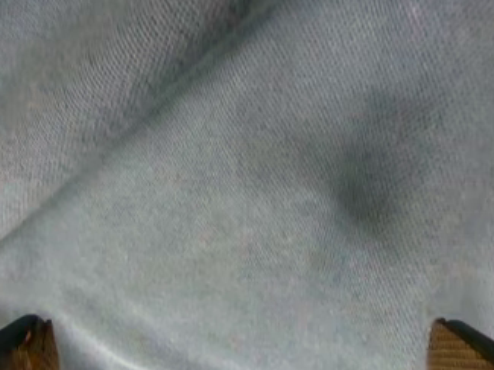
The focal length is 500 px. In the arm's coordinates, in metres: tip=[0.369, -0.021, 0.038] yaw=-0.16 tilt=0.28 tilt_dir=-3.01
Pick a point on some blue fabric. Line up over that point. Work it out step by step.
Blue fabric: at (262, 162)
Going straight down, the gripper lands at: (289, 203)
Error right in the picture: about -0.008 m
Error up in the picture: about 0.013 m
Picture right, in the arm's axes = (cos(yaw), sin(yaw)) = (cos(-0.16), sin(-0.16)) = (0.987, -0.159)
Picture up, in the arm's axes = (-sin(yaw), cos(yaw)) = (0.159, 0.987)
Move = error right * picture right + error up * picture up = -0.008 * (0.987, -0.159) + 0.013 * (0.159, 0.987) = (-0.006, 0.014) m
New position = tip + move = (0.369, -0.021) + (-0.006, 0.014) = (0.363, -0.007) m
Distance to move = sqrt((-0.006)^2 + 0.014^2) = 0.015 m
Lined up before the move (within 0.02 m)? 0.015 < 0.02, so yes
